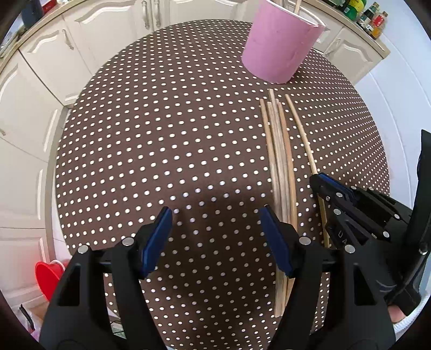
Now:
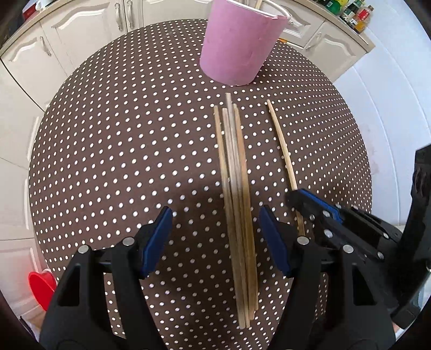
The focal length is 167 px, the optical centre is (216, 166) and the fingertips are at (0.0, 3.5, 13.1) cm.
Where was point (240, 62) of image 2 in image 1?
[283, 62]
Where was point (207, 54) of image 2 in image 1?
[251, 52]
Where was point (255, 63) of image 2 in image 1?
[294, 64]
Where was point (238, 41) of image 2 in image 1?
[283, 43]
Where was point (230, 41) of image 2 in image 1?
[276, 42]
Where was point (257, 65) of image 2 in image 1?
[295, 66]
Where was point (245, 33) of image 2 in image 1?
[290, 37]
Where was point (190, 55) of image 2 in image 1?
[232, 52]
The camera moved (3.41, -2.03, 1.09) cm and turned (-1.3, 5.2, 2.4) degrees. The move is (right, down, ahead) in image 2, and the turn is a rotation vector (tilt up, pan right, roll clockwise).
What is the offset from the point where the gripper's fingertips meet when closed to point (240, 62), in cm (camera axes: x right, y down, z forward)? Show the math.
Match in image 1: (283, 62)
Lens distortion: too large to triangulate
Depth ≈ 15.3 cm
Right of the camera ≈ 2.6 cm
Down from the camera ≈ -11.2 cm
Offset = (right, down, depth) - fingertips = (2.6, -11.2, 15.3) - (0.0, 3.5, 13.1) = (2.6, -14.7, 2.2) cm
Between the fingers? no
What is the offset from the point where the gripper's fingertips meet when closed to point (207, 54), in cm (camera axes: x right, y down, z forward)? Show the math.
Match in image 1: (251, 52)
Lens distortion: too large to triangulate
Depth ≈ 16.2 cm
Right of the camera ≈ -1.1 cm
Down from the camera ≈ -13.2 cm
Offset = (right, down, depth) - fingertips = (-1.1, -13.2, 16.2) - (0.0, 3.5, 13.1) = (-1.1, -16.7, 3.1) cm
Between the fingers? no
